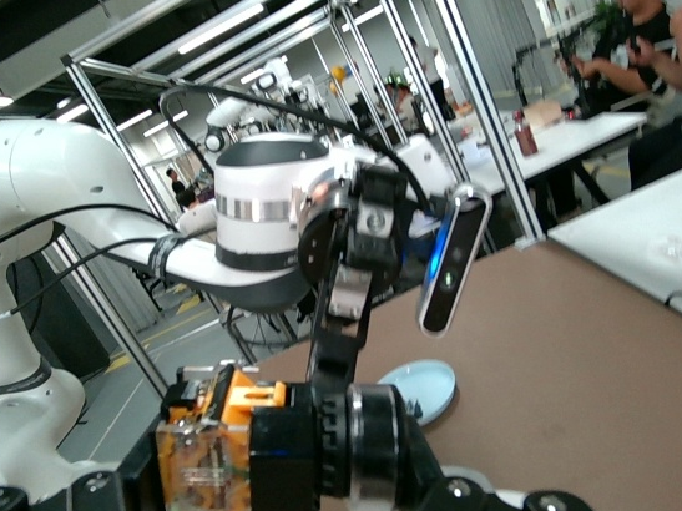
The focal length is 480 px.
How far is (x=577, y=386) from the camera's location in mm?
779

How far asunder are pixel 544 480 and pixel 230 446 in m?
0.661

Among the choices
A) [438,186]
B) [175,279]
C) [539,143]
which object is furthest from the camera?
[539,143]

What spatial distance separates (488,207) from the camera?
0.357 metres

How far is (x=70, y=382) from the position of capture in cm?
69.9

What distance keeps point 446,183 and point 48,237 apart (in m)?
0.453

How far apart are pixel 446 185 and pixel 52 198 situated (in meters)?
0.369

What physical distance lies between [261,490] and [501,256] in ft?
4.273

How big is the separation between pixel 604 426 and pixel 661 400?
87 mm

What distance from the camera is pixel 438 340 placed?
1.091 metres

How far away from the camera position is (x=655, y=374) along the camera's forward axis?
2.407 feet

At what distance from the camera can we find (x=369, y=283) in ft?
1.151

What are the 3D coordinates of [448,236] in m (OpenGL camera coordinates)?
(0.077, 0.014, -0.353)

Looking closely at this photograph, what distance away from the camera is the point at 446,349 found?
104.4 cm

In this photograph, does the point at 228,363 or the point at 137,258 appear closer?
the point at 228,363

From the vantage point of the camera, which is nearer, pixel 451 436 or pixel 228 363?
pixel 228 363

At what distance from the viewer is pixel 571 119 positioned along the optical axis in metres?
2.576

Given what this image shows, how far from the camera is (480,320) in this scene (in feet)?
3.560

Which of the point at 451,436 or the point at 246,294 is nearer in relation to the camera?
the point at 246,294

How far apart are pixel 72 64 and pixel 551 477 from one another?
194.1 centimetres

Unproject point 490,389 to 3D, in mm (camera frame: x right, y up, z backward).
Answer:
(267, -239, -866)

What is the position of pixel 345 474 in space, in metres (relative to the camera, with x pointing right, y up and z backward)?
(0.001, -0.059, -0.129)

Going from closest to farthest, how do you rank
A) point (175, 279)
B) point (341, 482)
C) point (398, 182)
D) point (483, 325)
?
point (341, 482)
point (398, 182)
point (175, 279)
point (483, 325)
